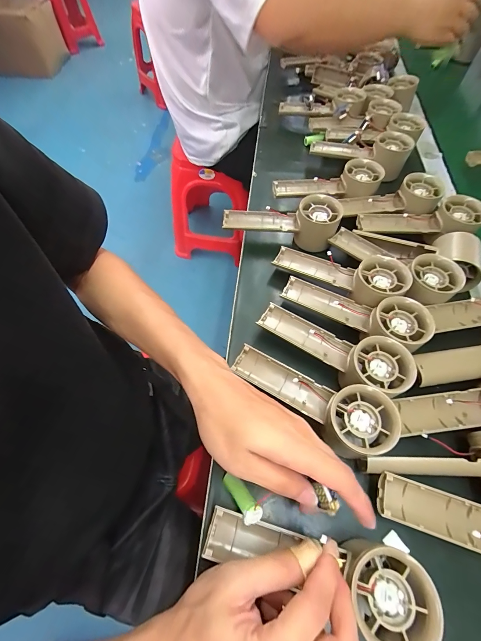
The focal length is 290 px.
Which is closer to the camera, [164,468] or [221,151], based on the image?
[164,468]

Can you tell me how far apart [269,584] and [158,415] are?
0.972ft

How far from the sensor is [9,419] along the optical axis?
22.6 centimetres

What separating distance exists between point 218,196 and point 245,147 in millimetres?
674

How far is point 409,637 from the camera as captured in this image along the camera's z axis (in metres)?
0.18

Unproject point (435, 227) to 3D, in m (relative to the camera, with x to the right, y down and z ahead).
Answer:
(0.266, -0.126, 0.395)

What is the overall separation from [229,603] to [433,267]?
369 mm

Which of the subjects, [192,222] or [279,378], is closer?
[279,378]

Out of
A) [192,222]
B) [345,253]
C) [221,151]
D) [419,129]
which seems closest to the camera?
[345,253]

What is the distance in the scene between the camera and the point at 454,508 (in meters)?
0.24

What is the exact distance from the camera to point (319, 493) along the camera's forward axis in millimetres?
208

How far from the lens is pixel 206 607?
0.18 metres

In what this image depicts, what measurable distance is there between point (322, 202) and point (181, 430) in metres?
0.39

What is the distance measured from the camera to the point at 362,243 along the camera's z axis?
1.277 ft

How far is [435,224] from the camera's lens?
396 millimetres

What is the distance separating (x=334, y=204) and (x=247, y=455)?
0.33 m

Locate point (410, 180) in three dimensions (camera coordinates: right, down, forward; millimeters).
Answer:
(247, -203, 421)

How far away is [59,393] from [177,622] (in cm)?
19.5

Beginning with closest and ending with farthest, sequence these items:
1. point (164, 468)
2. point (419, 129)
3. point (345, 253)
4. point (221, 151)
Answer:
point (345, 253) → point (164, 468) → point (419, 129) → point (221, 151)

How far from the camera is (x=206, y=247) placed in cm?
130.0

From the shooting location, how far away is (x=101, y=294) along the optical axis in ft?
1.02

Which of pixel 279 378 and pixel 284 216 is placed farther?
pixel 284 216

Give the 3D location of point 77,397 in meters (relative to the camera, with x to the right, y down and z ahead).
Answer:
(-0.159, 0.075, 0.284)
